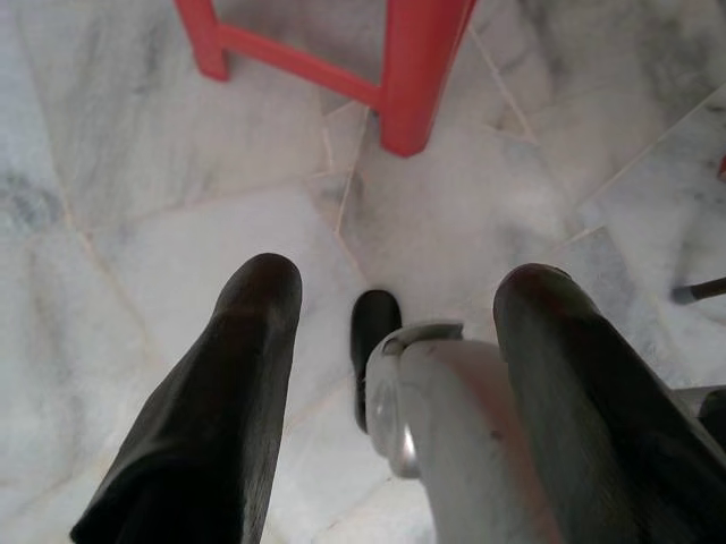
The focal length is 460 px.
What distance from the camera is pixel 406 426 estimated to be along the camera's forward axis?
0.25 meters

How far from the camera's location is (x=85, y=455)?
2.040 ft

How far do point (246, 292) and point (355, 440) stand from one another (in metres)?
0.60

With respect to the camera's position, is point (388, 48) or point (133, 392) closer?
point (388, 48)

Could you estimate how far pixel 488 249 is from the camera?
0.65m

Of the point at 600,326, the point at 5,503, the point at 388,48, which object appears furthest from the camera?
the point at 5,503

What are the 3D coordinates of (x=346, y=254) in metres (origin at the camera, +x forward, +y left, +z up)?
(0.643, 0.028, 0.021)

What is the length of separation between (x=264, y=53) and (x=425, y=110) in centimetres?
19.5

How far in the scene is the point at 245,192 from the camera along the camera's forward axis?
638 mm

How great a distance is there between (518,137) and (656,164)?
0.21 meters

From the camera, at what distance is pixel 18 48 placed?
634 mm

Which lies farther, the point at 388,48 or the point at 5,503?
the point at 5,503

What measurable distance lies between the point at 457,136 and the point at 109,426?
0.63 m

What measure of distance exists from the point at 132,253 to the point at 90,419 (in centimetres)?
23.5

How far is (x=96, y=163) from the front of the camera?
0.63m

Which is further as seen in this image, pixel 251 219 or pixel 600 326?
pixel 251 219

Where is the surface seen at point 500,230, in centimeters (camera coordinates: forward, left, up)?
(65.5, -19.1, 5.6)

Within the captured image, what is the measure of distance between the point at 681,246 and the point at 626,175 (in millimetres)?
132

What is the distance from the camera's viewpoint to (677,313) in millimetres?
665

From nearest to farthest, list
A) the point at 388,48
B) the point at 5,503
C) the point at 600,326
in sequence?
1. the point at 600,326
2. the point at 388,48
3. the point at 5,503

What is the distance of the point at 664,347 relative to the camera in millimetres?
663

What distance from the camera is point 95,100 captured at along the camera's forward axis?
0.64 metres

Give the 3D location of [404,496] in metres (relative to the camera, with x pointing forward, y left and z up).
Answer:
(0.635, -0.052, -0.316)
